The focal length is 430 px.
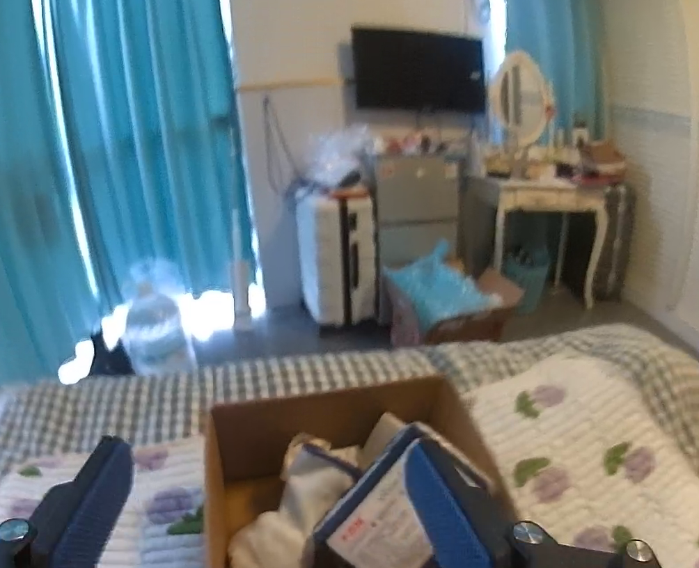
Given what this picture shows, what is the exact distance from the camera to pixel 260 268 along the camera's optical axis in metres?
2.23

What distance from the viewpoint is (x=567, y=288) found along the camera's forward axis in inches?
96.79

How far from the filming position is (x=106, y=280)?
2.02 m

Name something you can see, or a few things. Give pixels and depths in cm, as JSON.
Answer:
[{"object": "brown cardboard box", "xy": [269, 424], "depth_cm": 35.4}, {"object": "label", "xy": [374, 536], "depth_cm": 26.3}]

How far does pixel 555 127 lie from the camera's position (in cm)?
219.0

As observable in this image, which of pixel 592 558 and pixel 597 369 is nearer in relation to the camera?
pixel 592 558

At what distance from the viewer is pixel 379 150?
1.84 m

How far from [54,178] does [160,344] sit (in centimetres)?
102.5

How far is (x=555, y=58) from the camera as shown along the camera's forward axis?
2.04 metres

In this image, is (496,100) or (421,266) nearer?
(421,266)

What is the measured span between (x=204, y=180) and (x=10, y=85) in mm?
1084

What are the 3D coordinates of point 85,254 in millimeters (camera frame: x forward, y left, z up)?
(1918, 1339, 184)

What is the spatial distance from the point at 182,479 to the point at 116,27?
7.122ft

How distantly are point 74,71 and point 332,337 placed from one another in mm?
1862

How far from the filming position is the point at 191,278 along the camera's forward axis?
2.16 meters

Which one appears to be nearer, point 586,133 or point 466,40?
point 466,40

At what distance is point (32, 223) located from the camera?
1.41m

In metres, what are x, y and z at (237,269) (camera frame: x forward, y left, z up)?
(2.159, 0.573, 0.081)
